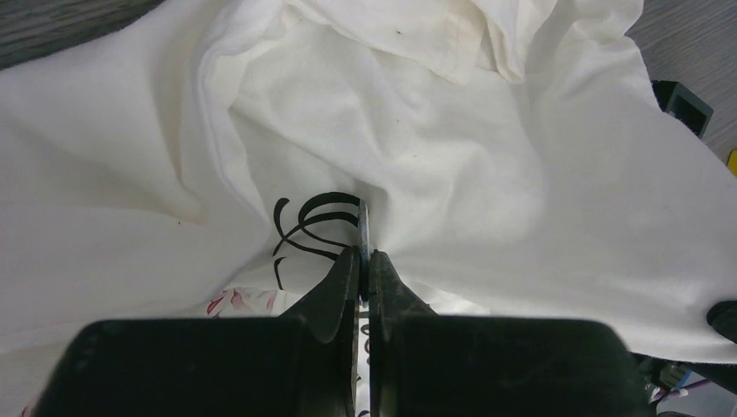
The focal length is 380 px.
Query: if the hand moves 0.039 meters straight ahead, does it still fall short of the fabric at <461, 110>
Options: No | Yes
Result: Yes
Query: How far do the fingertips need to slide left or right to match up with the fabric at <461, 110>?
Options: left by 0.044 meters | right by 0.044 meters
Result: right by 0.044 meters
